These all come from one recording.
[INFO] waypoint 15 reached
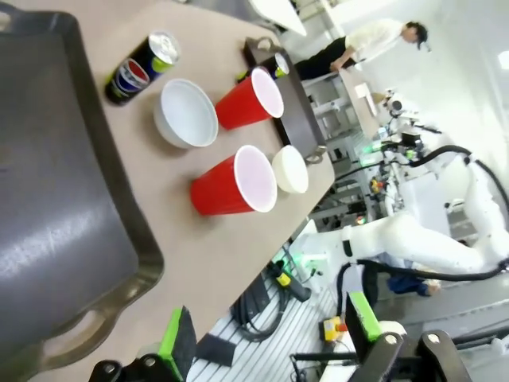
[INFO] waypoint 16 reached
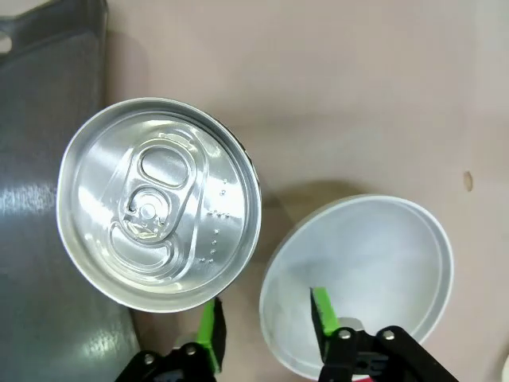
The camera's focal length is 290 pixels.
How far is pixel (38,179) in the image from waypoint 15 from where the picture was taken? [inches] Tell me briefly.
Its depth is about 10.3 inches.

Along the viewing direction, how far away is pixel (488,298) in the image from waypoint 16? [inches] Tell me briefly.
9.2 inches or so.

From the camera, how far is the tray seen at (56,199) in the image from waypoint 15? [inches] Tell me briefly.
Looks like 11.0 inches.

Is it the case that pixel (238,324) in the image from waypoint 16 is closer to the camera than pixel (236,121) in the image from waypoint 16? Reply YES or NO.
NO

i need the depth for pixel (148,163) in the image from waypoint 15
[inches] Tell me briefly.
Depth: 16.7 inches.

